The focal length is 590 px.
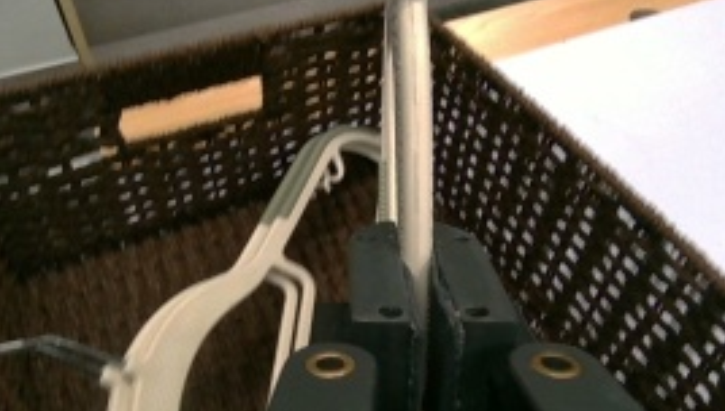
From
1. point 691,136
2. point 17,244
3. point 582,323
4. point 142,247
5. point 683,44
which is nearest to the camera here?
point 582,323

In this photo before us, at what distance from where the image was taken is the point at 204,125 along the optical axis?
1.099 ft

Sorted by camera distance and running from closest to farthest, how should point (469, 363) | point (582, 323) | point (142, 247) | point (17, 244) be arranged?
point (469, 363)
point (582, 323)
point (17, 244)
point (142, 247)

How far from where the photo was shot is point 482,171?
0.331m

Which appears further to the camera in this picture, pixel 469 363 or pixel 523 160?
pixel 523 160

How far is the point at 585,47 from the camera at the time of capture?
1.779ft

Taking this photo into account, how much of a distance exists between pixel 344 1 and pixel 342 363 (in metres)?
1.781

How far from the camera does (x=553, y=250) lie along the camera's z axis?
0.299m

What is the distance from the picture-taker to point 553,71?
20.22 inches

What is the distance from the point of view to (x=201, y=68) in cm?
30.8

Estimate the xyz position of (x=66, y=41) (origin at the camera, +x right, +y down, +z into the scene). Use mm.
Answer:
(-680, -374, 1348)

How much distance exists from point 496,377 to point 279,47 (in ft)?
0.907

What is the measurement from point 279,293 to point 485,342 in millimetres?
269

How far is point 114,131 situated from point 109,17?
1.506 metres

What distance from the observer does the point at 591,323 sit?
0.949 ft

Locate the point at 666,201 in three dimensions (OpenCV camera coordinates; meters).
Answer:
(0.213, -0.002, 0.414)

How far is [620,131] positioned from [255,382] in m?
0.340

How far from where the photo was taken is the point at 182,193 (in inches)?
13.95

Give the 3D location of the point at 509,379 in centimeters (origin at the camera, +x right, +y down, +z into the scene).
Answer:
(1.8, 2.2, 7.2)

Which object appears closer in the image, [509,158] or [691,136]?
[509,158]

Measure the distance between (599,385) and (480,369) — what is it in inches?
0.62

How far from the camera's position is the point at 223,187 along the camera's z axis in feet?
1.203

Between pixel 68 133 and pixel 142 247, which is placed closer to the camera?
pixel 68 133
